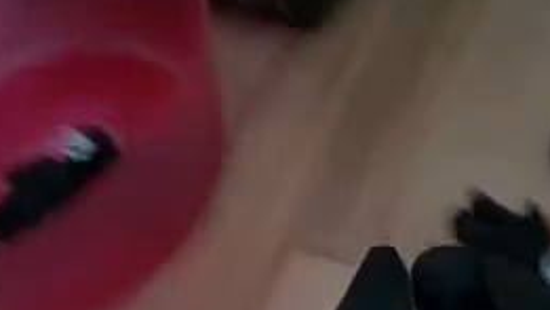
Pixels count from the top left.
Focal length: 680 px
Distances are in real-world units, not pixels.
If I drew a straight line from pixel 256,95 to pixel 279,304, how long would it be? About 65 mm.
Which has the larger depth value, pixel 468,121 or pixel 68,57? Pixel 68,57.
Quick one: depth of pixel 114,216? About 149 mm.
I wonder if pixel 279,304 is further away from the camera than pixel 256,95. No.
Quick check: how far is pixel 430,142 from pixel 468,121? About 12 mm.
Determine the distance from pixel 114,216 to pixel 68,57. About 81 mm.
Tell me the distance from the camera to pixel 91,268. About 156 mm.
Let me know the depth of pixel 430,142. About 174 mm.
